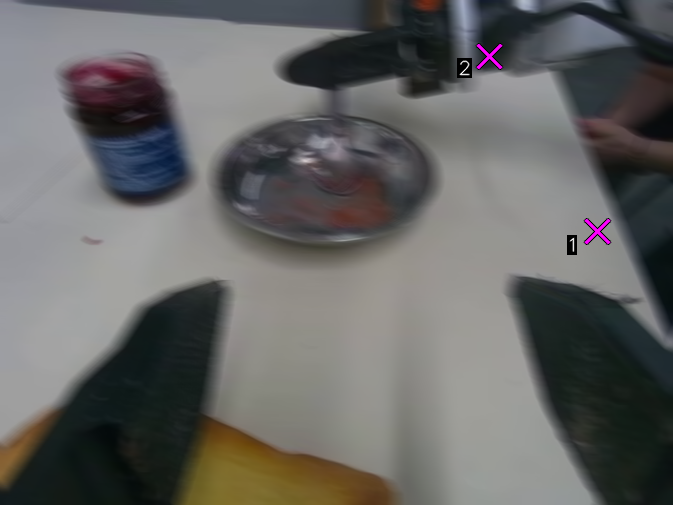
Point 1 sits 260 millimetres from the camera.
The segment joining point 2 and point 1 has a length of 129 millimetres.
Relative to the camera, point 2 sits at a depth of 252 millimetres.
